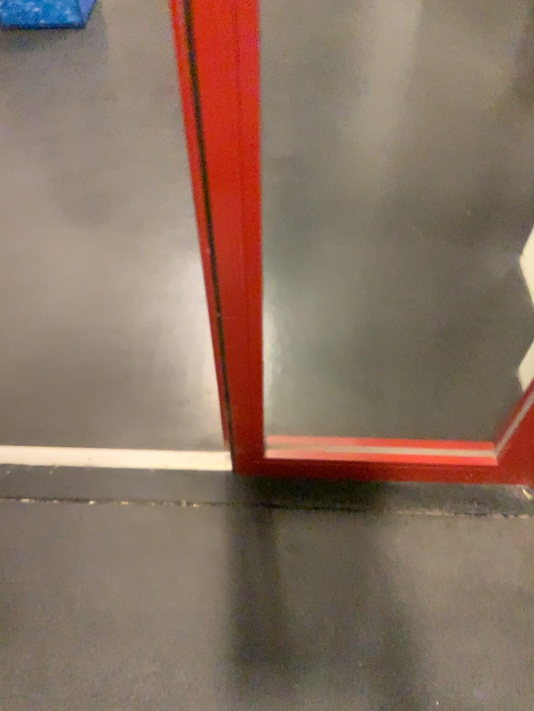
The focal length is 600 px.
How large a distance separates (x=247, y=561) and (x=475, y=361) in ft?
2.50

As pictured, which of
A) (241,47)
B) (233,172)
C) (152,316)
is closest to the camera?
(241,47)

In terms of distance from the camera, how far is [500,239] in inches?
71.3

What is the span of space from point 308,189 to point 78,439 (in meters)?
1.08

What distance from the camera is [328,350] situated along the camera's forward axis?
5.06ft

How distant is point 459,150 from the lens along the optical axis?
209 centimetres

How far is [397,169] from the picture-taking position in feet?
6.61

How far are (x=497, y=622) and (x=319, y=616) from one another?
1.11ft

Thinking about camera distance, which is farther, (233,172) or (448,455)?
(448,455)

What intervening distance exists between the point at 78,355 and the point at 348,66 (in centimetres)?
168

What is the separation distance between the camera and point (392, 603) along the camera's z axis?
1158 millimetres

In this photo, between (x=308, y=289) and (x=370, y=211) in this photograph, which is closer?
(x=308, y=289)

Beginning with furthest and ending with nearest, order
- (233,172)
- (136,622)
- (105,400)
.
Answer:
(105,400) → (136,622) → (233,172)

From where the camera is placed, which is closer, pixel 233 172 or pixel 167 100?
pixel 233 172

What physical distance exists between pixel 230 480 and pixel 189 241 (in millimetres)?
777

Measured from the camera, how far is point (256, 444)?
1173 millimetres

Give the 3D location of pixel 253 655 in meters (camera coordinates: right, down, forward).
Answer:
(-0.02, 0.57, 1.10)

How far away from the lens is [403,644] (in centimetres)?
111

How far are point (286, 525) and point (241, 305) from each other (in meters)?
0.59

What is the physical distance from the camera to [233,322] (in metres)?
0.89

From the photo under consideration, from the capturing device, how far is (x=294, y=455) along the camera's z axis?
1.25 m

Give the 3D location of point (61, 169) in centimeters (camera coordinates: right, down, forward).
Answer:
(-68, -60, 200)

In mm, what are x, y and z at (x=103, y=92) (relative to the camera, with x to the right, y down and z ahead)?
(-624, -983, 2293)
